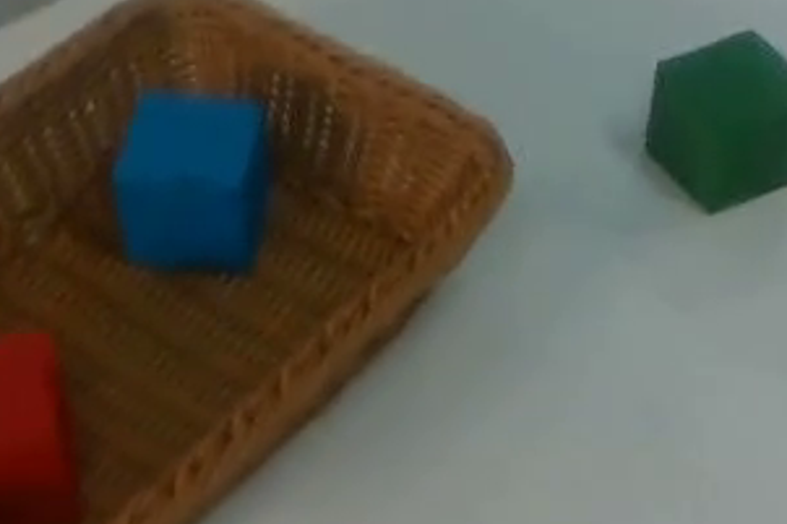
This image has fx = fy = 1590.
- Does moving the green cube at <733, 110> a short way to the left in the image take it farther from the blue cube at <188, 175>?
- no
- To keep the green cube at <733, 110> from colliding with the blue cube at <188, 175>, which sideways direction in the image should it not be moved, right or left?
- left
